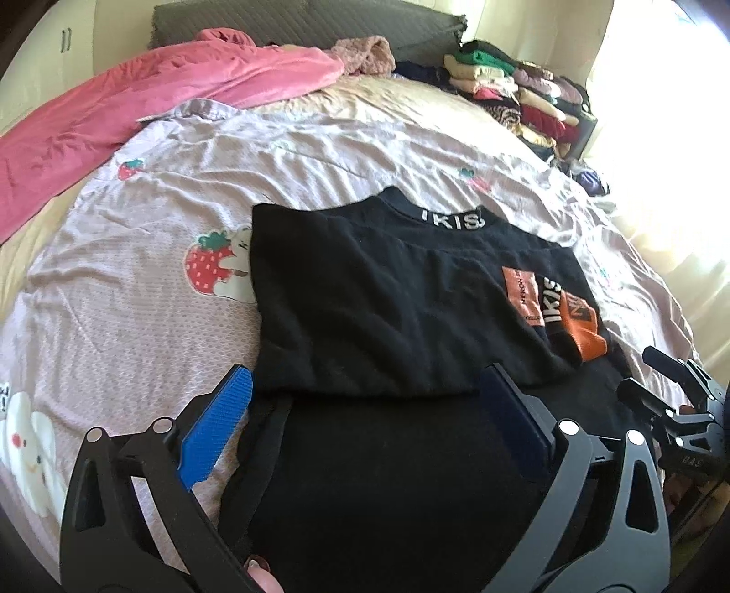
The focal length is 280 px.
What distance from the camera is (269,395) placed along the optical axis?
15.4cm

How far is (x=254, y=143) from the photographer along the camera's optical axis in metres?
0.341

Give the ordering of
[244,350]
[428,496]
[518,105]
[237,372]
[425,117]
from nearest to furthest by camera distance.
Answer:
[237,372] < [428,496] < [244,350] < [425,117] < [518,105]

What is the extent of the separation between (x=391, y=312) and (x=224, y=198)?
0.726ft

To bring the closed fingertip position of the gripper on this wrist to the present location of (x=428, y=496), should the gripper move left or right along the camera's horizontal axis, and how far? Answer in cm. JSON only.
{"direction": "right", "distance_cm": 3.8}

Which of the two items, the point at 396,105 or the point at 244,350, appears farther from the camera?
the point at 396,105

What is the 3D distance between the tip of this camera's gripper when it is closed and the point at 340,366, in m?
0.039

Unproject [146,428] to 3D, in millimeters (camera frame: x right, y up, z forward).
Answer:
(-143, -90, 125)

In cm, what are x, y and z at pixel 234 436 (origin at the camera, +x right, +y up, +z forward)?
(-7.7, -8.6, 13.7)

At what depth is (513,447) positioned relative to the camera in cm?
7.2

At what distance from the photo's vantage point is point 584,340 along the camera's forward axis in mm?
215

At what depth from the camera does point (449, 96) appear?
114.4 cm

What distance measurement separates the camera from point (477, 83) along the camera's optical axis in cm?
120.1

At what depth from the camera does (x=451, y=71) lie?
1.374m

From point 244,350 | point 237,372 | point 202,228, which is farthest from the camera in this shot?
point 202,228

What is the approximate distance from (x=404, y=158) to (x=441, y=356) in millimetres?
328

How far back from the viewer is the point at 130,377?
5.63 inches

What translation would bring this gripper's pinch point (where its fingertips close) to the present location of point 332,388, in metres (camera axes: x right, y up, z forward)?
(-0.019, -0.022, 0.027)

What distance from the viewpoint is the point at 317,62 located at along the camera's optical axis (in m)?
0.722

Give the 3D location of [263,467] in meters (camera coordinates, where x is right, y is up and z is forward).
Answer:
(-0.054, -0.095, 0.122)

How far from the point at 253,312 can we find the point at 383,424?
0.121 metres

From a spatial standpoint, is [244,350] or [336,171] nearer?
[244,350]

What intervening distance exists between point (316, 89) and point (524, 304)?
2.972 ft

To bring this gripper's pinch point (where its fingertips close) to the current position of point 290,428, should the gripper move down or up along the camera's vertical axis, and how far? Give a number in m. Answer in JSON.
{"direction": "down", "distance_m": 0.045}

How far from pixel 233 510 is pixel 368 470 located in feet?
0.264

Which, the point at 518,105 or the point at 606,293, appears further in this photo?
the point at 518,105

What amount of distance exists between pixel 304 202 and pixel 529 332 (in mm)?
259
